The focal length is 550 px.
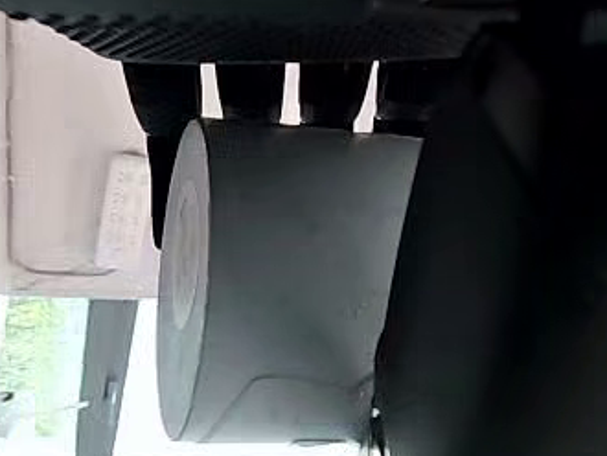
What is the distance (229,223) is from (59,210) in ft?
2.997

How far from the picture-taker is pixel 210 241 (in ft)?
0.296

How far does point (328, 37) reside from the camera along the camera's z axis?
64mm

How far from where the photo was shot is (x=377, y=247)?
9.4cm

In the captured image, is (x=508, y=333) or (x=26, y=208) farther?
(x=26, y=208)

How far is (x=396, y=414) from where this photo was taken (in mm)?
68

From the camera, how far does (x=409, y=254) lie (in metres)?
0.063

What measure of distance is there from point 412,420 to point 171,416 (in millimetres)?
67

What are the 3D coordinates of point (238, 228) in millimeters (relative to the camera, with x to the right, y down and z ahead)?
(-11, 0, 91)

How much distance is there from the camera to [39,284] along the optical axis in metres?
0.986

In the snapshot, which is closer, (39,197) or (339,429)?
(339,429)

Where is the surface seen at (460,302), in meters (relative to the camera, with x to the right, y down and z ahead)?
(0.015, 0.007, 0.053)

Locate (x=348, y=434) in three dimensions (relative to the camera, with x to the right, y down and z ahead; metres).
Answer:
(0.009, 0.039, 0.106)

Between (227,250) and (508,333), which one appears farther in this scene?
(227,250)

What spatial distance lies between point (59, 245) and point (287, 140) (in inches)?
37.50

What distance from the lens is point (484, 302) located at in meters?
0.050

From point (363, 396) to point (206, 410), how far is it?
29 mm

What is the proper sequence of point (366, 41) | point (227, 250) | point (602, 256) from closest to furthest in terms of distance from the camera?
point (602, 256)
point (366, 41)
point (227, 250)

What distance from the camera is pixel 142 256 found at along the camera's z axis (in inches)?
40.27

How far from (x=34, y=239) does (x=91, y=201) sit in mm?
132

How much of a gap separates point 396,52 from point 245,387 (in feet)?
0.211

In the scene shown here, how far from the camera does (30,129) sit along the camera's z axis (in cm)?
81.1

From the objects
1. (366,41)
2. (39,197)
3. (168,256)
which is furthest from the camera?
(39,197)
